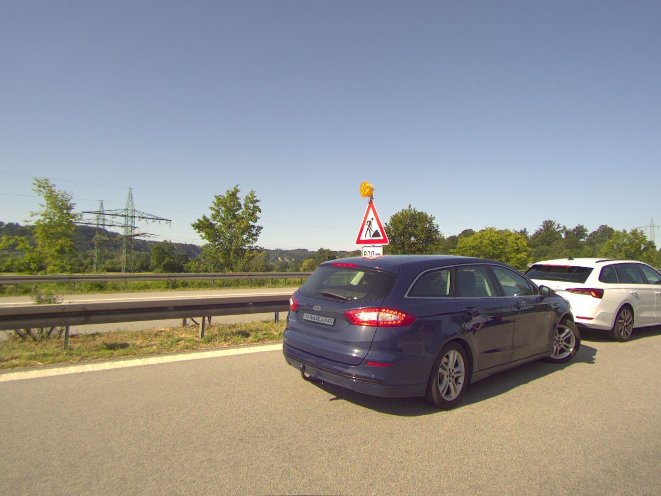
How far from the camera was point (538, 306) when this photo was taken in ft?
18.1

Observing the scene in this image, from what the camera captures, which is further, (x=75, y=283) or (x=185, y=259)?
(x=185, y=259)

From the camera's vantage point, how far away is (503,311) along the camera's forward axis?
4783mm

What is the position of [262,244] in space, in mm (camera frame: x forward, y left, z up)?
(28802, 4898, 207)

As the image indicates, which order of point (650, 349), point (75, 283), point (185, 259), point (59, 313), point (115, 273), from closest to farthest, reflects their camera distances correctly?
point (59, 313) → point (650, 349) → point (115, 273) → point (75, 283) → point (185, 259)

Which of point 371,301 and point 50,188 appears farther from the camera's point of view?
point 50,188

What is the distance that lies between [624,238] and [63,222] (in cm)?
7059

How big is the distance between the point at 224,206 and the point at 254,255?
443 cm

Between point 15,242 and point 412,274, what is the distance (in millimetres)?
22574

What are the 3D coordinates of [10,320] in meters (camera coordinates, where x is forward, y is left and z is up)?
(5.02, 4.13, -0.91)

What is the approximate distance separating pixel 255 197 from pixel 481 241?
91.5ft

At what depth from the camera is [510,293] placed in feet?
17.0

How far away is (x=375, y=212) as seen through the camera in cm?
946

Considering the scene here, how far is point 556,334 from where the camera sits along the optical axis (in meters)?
5.88

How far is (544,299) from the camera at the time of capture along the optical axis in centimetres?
563

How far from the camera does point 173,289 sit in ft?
57.0

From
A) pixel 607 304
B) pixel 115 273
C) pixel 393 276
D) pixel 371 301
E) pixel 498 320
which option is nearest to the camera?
pixel 371 301

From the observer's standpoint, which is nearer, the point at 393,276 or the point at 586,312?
the point at 393,276

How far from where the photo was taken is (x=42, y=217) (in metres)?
20.3

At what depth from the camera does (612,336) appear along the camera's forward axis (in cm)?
770

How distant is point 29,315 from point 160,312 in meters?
1.65

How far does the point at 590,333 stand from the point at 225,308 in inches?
263

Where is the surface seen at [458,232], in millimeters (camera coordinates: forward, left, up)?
(48396, -14889, 1723)
